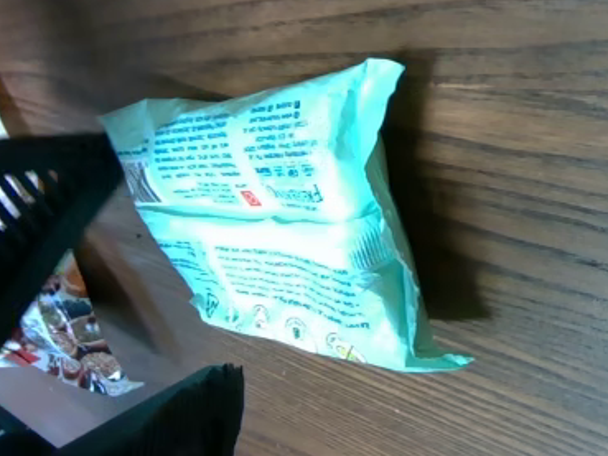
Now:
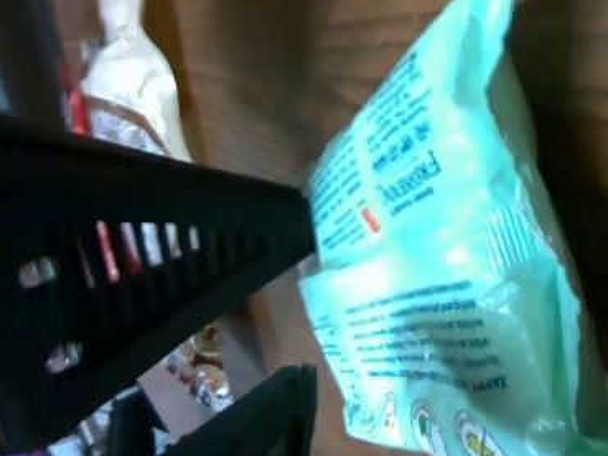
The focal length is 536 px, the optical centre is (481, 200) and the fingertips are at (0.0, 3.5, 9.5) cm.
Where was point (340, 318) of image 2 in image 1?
[206, 250]
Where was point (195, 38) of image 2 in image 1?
out of view
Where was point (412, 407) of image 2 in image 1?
[286, 321]
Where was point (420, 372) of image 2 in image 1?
[295, 301]
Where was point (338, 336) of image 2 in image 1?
[201, 259]
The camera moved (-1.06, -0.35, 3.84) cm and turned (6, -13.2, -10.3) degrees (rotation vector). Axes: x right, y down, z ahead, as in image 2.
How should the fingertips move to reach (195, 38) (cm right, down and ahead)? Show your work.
In image 1: out of view, so can't triangulate
Depth by eye ≈ 21.4 cm
Right of the camera ≈ -11.6 cm
Down from the camera ≈ -6.5 cm
Offset = (right, down, depth) − fingertips = (-11.6, -6.5, 21.4) − (0.0, 3.5, 9.5) = (-11.6, -10.0, 11.9) cm
Between the fingers? no
